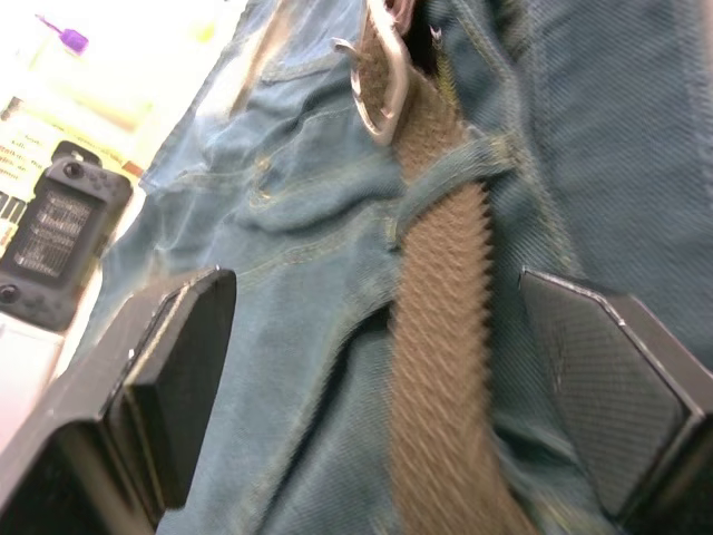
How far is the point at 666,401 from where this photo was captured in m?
0.06

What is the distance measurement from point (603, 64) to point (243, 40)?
460 mm

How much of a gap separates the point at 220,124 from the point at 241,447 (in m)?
0.32

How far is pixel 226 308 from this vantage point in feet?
0.32

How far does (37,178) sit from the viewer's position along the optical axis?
1.871 feet

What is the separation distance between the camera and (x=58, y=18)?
55.6 centimetres

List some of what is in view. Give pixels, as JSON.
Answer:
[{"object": "buckle", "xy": [379, 83]}]

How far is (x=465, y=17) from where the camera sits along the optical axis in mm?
132

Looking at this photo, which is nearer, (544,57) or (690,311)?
(690,311)

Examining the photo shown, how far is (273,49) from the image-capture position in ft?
1.25

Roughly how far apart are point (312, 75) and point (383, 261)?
0.19 metres

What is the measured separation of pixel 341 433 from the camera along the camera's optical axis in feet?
0.40

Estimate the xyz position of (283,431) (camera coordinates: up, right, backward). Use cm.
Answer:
(-5.9, -2.6, -15.5)

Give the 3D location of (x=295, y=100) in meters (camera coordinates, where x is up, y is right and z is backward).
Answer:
(0.109, -0.040, -0.281)

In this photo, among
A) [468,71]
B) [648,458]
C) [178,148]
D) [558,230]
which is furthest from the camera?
[178,148]

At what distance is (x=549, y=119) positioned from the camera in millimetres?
117

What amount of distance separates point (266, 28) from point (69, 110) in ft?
1.25

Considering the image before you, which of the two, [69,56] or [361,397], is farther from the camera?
[69,56]
